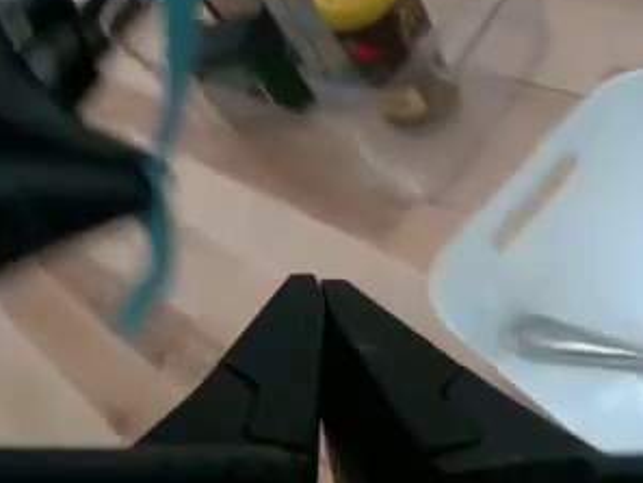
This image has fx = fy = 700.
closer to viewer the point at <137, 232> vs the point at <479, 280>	The point at <479, 280>.
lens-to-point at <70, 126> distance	22 cm.
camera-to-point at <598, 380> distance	33 cm.
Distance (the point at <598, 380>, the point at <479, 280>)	7 cm.
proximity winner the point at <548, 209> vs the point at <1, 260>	The point at <1, 260>.
